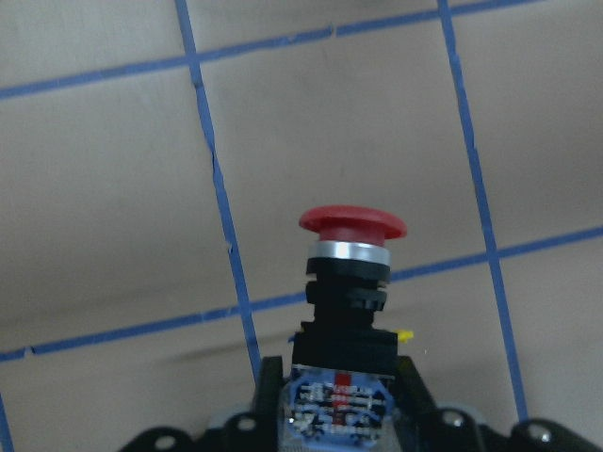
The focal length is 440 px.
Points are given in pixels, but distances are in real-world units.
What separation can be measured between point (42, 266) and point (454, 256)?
0.380 m

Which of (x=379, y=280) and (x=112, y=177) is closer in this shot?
(x=379, y=280)

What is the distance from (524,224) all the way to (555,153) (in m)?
0.075

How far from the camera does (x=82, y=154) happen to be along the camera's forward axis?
0.396 metres

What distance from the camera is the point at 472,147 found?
16.16 inches

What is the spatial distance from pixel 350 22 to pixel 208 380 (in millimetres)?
358

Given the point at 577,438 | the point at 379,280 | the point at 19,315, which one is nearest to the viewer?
the point at 577,438

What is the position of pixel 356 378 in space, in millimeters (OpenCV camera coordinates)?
(16, 49, 138)

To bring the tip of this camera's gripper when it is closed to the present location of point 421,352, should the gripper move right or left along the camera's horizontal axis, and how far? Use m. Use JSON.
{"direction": "right", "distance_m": 0.097}

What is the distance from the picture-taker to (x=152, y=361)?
401 millimetres

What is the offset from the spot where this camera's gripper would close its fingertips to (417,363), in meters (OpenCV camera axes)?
(0.094, 0.072, 0.251)

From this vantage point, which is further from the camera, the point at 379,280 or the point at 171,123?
the point at 171,123

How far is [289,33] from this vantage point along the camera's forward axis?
40.3 centimetres

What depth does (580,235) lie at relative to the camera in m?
0.416

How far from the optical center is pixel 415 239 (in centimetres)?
40.9

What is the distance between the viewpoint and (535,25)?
0.412 meters

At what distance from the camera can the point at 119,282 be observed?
0.399 meters

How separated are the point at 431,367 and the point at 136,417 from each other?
0.278m

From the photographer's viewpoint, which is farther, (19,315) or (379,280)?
(19,315)

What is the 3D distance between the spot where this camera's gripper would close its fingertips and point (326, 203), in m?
0.258

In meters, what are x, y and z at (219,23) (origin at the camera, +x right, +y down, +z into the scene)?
(-0.081, -0.184, 0.400)

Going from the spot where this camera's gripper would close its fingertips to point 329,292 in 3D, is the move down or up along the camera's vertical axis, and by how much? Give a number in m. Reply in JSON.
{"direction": "up", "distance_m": 0.037}

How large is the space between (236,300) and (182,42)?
0.796ft

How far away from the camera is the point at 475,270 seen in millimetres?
412

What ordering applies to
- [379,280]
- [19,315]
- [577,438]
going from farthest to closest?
[19,315] → [379,280] → [577,438]

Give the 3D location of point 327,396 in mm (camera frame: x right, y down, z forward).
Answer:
(6, 55, 137)

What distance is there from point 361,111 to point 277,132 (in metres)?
0.081
